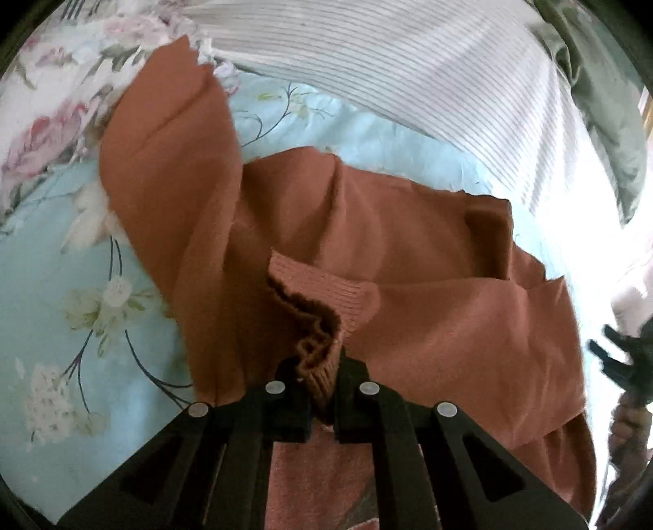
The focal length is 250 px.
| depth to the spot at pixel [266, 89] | 24.7 centimetres |
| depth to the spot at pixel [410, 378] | 12.9 centimetres |
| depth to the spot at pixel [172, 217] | 13.0 centimetres |
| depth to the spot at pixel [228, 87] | 23.5 centimetres |
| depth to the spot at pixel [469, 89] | 23.8 centimetres |
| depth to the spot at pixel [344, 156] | 22.8 centimetres |
